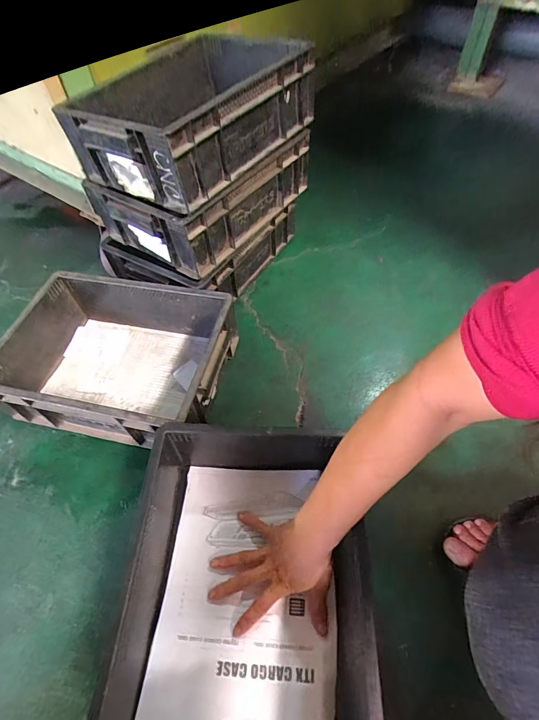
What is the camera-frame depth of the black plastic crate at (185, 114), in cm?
61.5
